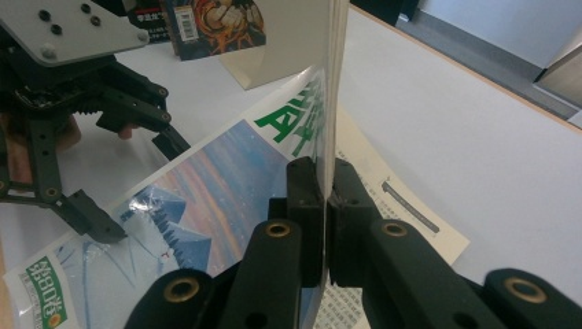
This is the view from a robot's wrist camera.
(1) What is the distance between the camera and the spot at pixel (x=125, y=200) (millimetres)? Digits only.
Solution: 247
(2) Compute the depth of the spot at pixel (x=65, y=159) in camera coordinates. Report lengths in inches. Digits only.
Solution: 11
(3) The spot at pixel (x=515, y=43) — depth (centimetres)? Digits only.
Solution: 146
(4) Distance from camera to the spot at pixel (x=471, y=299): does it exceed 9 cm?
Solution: no
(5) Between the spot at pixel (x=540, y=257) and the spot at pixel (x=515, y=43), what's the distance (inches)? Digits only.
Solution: 66
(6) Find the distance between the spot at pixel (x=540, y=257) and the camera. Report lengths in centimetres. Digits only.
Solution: 23
